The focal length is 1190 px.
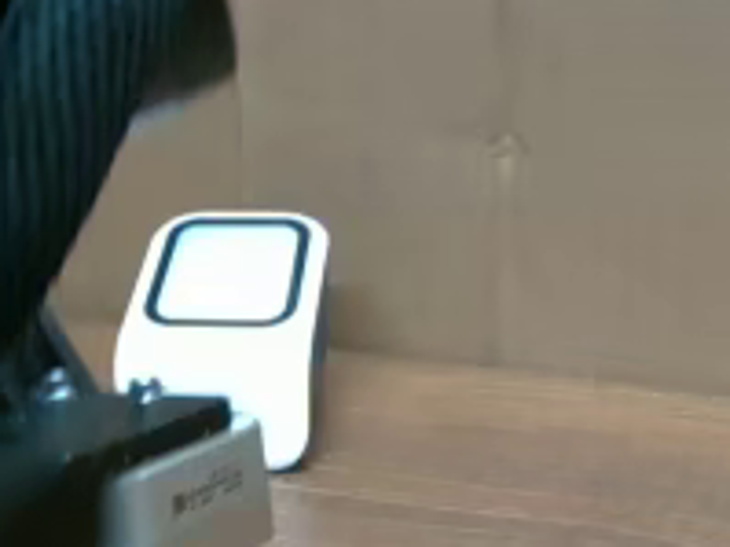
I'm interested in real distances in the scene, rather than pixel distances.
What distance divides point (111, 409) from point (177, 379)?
340mm

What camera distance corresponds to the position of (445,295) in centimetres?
65.8

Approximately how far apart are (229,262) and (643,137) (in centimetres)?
21.1

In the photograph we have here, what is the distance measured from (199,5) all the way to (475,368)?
55.6 cm

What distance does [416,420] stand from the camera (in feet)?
1.945

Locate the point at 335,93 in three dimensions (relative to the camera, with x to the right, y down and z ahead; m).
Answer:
(-0.016, -0.094, 0.644)

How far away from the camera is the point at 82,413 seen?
194 millimetres

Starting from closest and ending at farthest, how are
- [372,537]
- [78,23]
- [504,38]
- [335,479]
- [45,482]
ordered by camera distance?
[78,23]
[45,482]
[372,537]
[335,479]
[504,38]

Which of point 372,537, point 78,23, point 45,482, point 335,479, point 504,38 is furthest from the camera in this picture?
point 504,38

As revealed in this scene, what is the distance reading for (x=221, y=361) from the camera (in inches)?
20.83

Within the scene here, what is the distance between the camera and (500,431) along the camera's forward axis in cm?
58.2

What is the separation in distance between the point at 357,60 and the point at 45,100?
539mm

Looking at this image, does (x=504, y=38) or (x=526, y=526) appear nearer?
(x=526, y=526)

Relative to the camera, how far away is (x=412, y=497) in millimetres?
518

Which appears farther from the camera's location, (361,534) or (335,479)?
(335,479)

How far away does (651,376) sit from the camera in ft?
2.063

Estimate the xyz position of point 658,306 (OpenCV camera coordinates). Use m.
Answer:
(0.151, 0.018, 0.616)

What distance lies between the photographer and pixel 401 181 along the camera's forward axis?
2.120 ft

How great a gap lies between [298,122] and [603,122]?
6.46 inches

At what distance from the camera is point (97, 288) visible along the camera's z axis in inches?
29.20

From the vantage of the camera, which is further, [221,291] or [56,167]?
[221,291]

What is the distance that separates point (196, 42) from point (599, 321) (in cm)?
54.1

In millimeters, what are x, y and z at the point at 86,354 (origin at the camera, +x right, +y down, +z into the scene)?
(-161, 47, 683)
